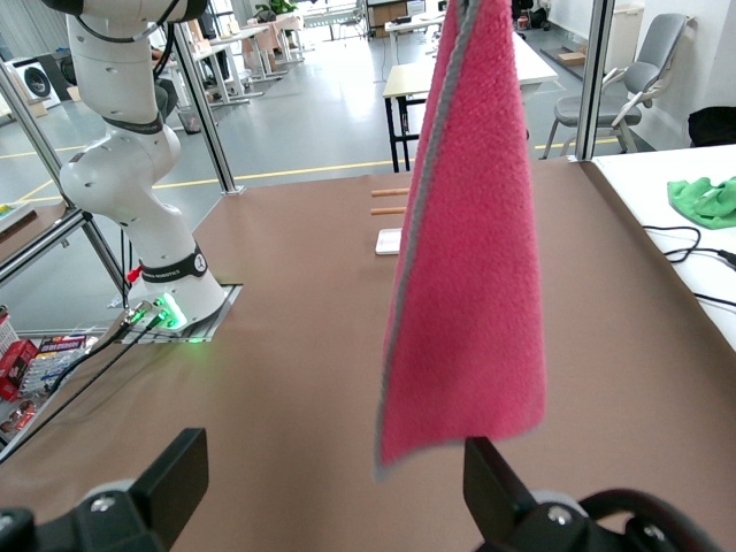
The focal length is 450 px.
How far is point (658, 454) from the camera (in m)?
0.577
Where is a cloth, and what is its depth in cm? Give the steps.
Location: (464, 357)
Edges: (402, 232), (535, 242)
Apparent span = √((535 - 402)² + (242 - 232)²) = 133 px
Real span ≈ 4.3 cm
Depth = focal length × real span / apparent span = 450 × 4.3 / 133 = 14.5 cm
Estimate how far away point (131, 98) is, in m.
0.674
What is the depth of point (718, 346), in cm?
70.2
